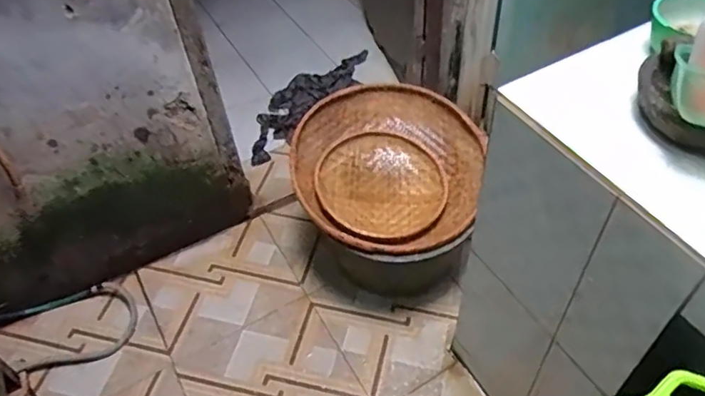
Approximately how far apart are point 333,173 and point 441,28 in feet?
2.287

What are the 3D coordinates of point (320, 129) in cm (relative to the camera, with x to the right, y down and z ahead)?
(-9.4, -20.7, 166.6)

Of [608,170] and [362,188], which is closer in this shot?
[608,170]

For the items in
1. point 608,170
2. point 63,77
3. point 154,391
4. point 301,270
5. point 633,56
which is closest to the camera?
point 608,170

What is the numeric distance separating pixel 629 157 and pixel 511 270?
346mm

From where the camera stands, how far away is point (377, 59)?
2.409m

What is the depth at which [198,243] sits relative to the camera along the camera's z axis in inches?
70.96

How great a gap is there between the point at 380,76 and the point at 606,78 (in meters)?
1.653

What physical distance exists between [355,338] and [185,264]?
1.885 feet

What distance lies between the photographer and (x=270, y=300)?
1.678 m

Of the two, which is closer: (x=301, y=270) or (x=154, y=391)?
(x=154, y=391)

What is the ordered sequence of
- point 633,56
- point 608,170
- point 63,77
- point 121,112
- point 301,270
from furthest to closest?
point 301,270 > point 121,112 > point 63,77 > point 633,56 > point 608,170

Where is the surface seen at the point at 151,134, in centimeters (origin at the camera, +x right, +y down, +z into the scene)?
(-52.3, -16.6, 146.4)

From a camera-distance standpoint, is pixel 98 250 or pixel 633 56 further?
pixel 98 250

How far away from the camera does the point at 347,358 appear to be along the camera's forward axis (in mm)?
1564

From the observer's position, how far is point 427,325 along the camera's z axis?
1615 millimetres

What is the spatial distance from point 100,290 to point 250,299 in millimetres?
432

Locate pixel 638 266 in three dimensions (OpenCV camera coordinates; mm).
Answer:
(401, 96, 753)

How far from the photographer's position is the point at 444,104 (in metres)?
1.703

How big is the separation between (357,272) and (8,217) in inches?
36.77

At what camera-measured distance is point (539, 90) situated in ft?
2.825

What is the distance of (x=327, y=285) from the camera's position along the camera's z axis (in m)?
1.708

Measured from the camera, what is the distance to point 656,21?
0.869 metres
